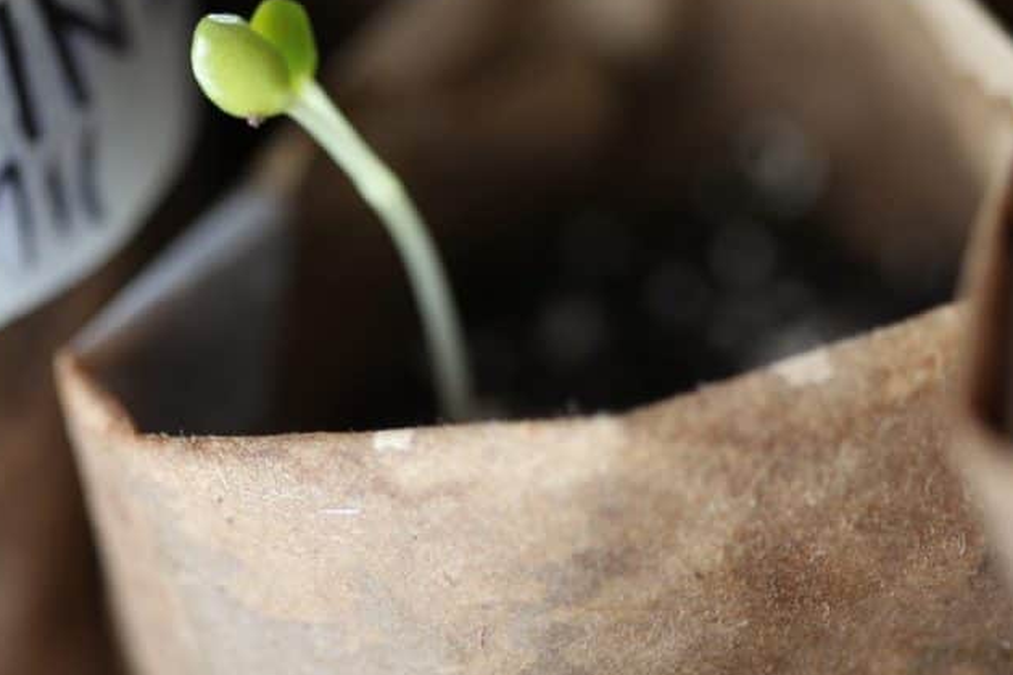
Prompt: I want to know how far the sprout is from the camera. (in centimetres) Leave out the unit.
Response: 15.5

Prompt: Quick one: depth of the spot at pixel (12, 358), in centimetres? Leave out the unit.
Response: 17.6

Prompt: Tell me how far it is between the spot at pixel (488, 120) and the sprout located at (293, 89). (in centimetres) Leave out the unit.
Response: 4.2

Prompt: From the camera, how far is the spot at pixel (223, 409), in centimetres? Leave out the unit.
Response: 17.7

Prompt: What is the true 3D distance from the spot at pixel (103, 129) to the spot at pixel (223, 409), in centimetres? Leave out the unit.
Response: 1.9

Prompt: what is distance of the spot at pixel (103, 129) to the camera
(in centimetres) Leave out the unit.
Response: 17.3

Prompt: Could you estimate how far the spot at pixel (488, 120) is from the camera, in centimetres? Leave out the unit.
Response: 19.5

